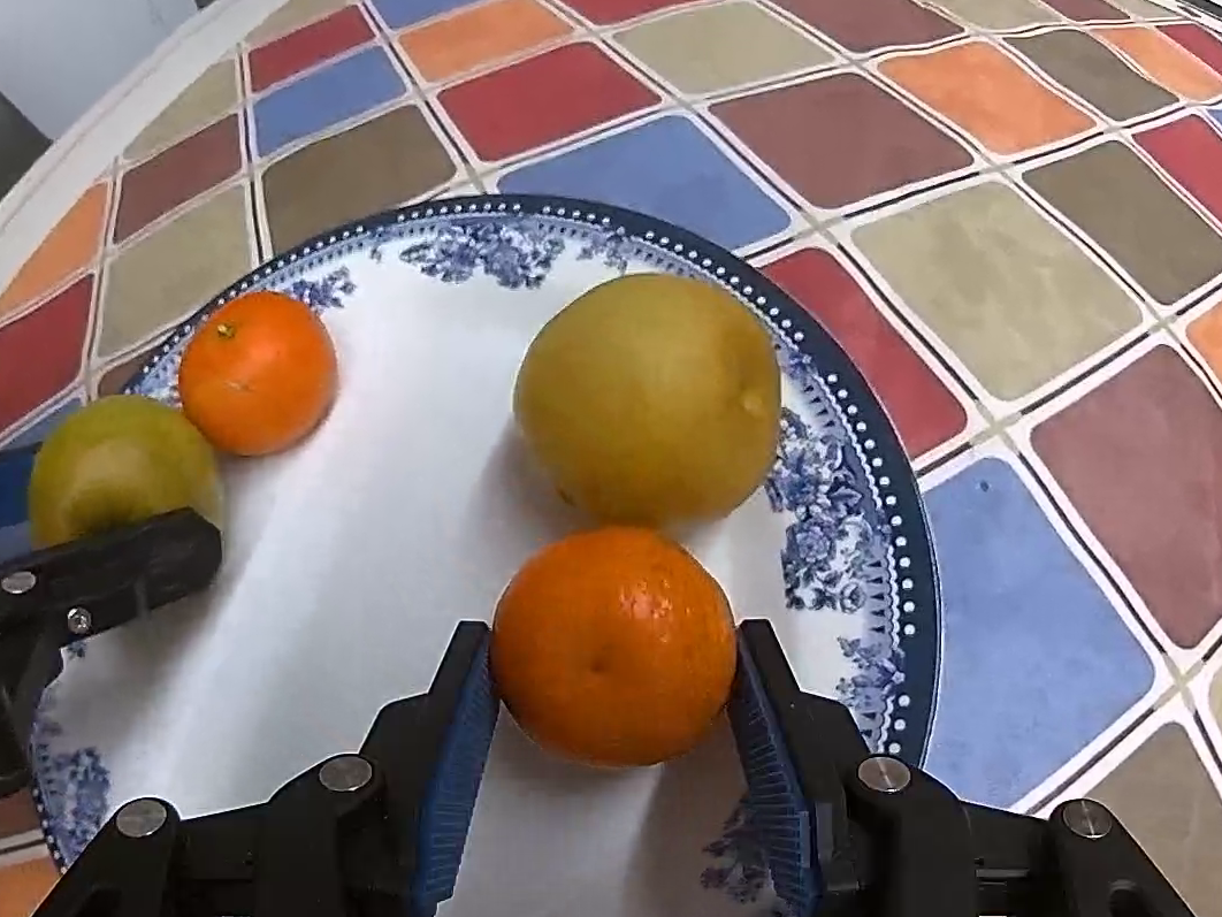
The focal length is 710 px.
How wide must the gripper open to fit around the orange seen at [611, 631]? Reply in plain English.
=> Best guess: 1.5 in.
How far is the orange seen at [611, 631] from me, looking through this camera? Reply in plain English.
=> Depth: 3.8 in.
